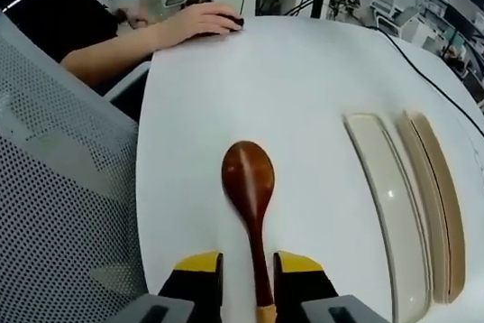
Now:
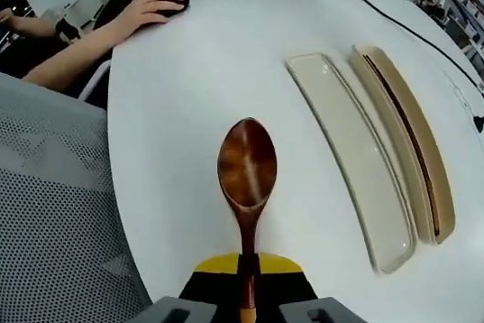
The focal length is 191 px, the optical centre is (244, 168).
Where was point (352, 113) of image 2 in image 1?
[397, 179]
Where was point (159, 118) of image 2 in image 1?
[205, 147]
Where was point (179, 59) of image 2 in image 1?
[233, 84]
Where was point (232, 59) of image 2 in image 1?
[290, 99]
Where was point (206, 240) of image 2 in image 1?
[246, 296]
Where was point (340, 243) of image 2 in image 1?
[371, 303]
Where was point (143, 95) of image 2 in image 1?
[187, 114]
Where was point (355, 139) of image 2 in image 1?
[397, 206]
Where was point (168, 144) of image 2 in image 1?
[214, 182]
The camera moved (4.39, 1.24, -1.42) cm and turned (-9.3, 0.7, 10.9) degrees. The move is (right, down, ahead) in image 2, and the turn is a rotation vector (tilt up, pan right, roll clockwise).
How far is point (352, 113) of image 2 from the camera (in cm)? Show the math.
Same point in image 1: (397, 179)
Lens distortion: too large to triangulate
Estimated depth ≈ 16.1 cm
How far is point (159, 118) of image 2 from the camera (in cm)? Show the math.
Same point in image 1: (205, 147)
Lens distortion: too large to triangulate
Estimated depth ≈ 17.4 cm
